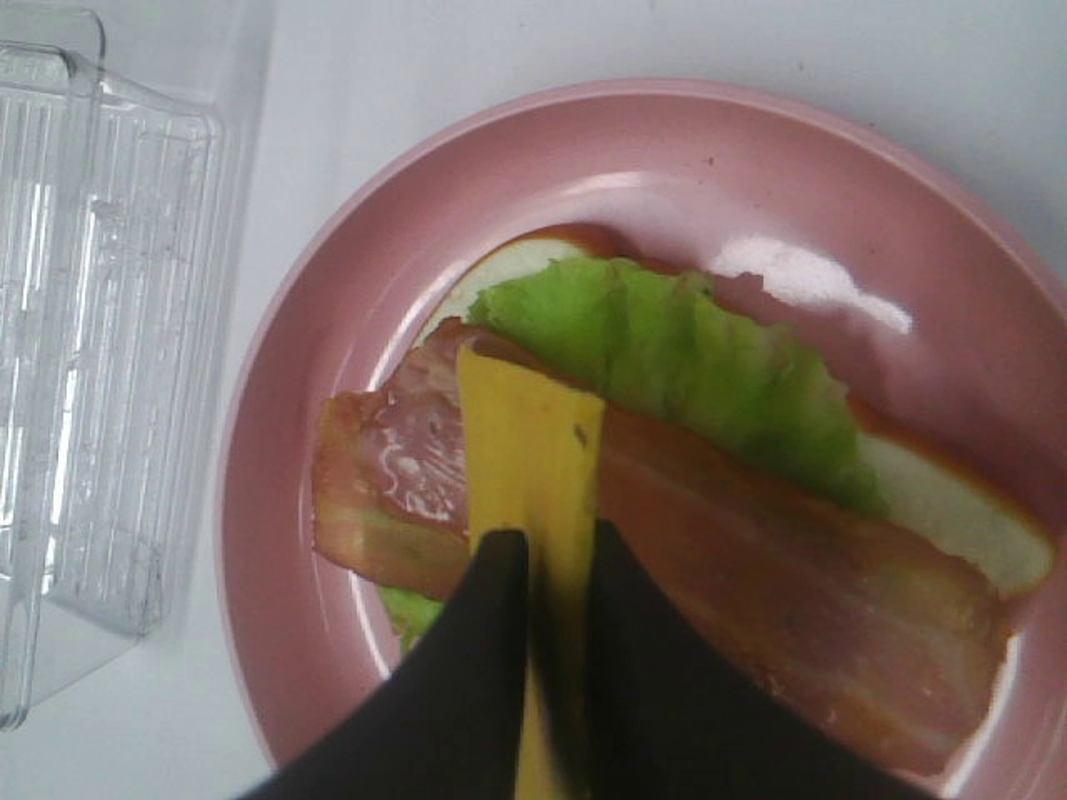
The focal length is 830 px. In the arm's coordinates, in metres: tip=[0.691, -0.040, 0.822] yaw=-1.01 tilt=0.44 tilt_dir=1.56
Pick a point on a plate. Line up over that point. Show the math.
Plate: at (931, 309)
Spot straight below the gripper: (620, 495)
Offset right in the picture ~ 0.055 m
Offset up in the picture ~ 0.037 m
Picture right, in the arm's axes = (cos(yaw), sin(yaw)) = (cos(-1.01), sin(-1.01)) = (0.532, -0.847)
Picture up, in the arm's axes = (-sin(yaw), cos(yaw)) = (0.847, 0.532)
Move = offset right * picture right + offset up * picture up = 0.055 * (0.532, -0.847) + 0.037 * (0.847, 0.532) = (0.061, -0.027) m
New position = tip + move = (0.691, -0.040) + (0.061, -0.027) = (0.752, -0.067) m
Length of the move = sqrt(0.061**2 + (-0.027)**2) = 0.067 m
Lined up already (within 0.02 m)? 0.067 >= 0.02, so no
